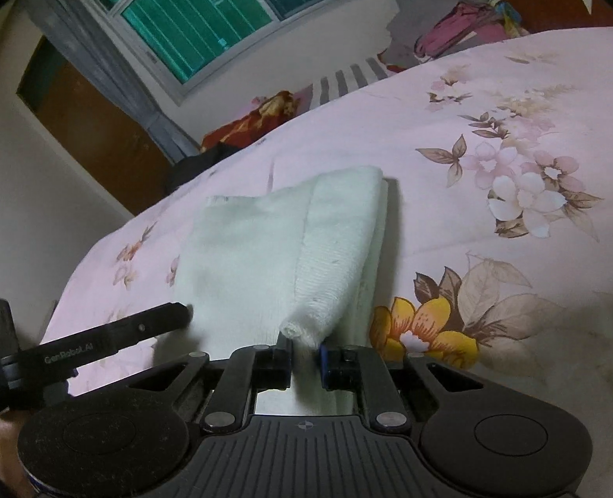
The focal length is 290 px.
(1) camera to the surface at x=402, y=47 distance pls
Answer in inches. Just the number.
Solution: 40.6
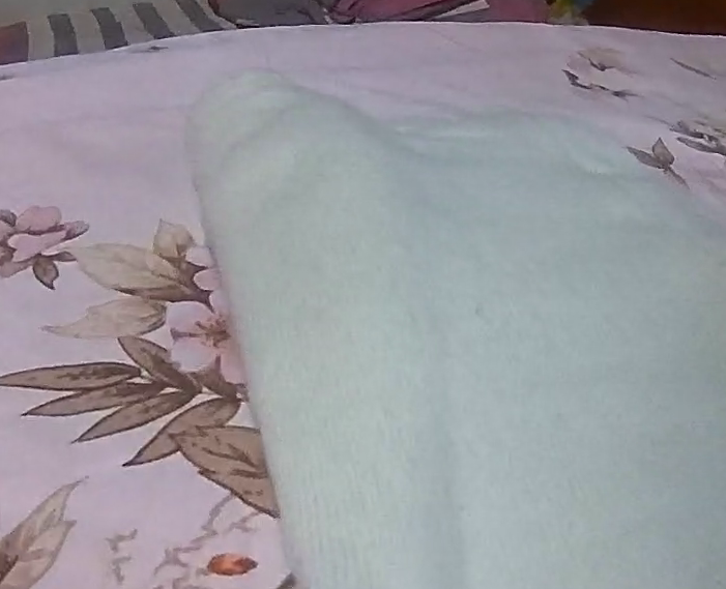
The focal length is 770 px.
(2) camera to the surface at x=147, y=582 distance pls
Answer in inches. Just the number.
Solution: 6.1
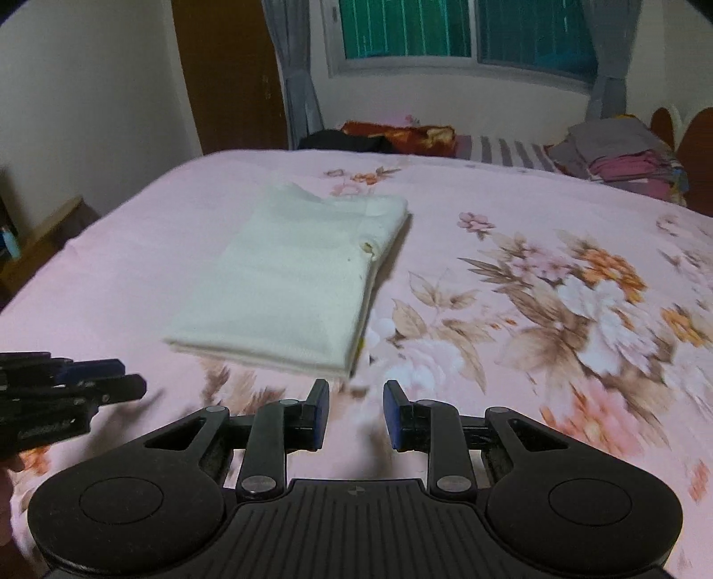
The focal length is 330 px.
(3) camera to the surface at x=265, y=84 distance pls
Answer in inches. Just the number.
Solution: 66.5
